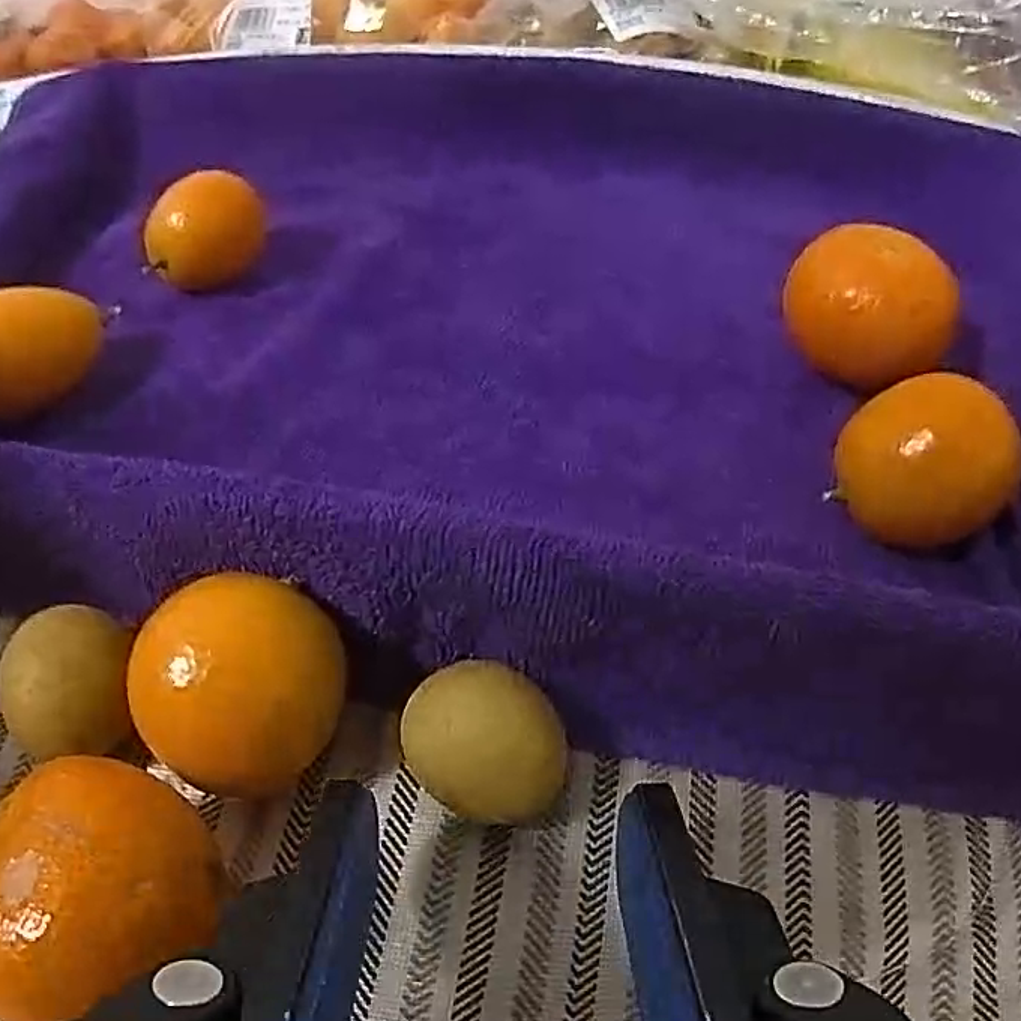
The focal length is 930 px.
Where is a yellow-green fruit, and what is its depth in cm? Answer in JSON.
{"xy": [482, 734], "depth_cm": 13.2}
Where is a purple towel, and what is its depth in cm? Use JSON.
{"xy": [508, 395], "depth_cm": 20.2}
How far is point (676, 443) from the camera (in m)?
0.189
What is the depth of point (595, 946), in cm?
12.9
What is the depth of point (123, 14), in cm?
37.8
